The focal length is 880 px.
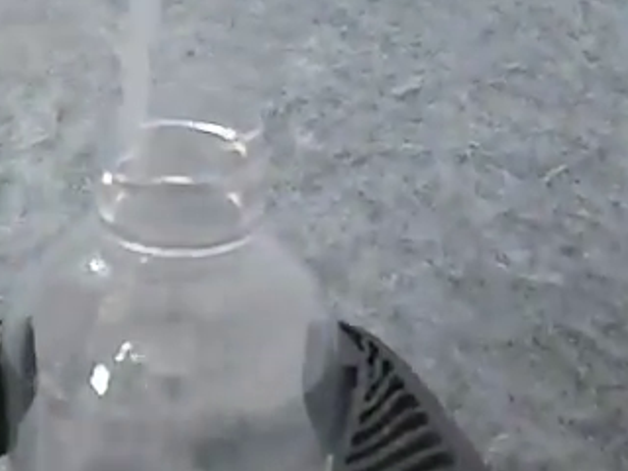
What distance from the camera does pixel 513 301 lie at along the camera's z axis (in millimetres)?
297

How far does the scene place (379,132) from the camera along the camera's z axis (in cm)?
32.8

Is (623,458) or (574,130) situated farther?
(574,130)

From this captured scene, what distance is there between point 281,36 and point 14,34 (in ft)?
0.341

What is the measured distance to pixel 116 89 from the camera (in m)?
0.316

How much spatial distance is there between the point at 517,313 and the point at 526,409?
0.033 m

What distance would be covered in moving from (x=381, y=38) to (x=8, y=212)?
16.6 centimetres

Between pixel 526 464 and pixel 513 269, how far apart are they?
0.066 metres

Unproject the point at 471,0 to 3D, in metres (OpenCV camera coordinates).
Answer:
(0.067, -0.100, 0.383)

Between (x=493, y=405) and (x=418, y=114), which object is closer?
(x=493, y=405)

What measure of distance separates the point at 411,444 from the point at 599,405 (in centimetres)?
19.7

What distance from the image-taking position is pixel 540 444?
271 mm

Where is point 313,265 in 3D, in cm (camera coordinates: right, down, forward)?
(0.0, 1.0, 29.0)

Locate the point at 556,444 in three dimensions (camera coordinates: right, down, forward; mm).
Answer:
(69, 60, 272)

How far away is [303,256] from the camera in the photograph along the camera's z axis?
291 mm

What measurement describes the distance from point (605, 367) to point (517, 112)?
0.348ft

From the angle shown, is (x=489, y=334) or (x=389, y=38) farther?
(x=389, y=38)

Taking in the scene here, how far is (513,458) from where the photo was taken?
10.48 inches

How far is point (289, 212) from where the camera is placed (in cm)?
29.9

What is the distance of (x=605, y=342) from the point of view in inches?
11.63

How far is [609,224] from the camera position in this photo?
12.76 inches
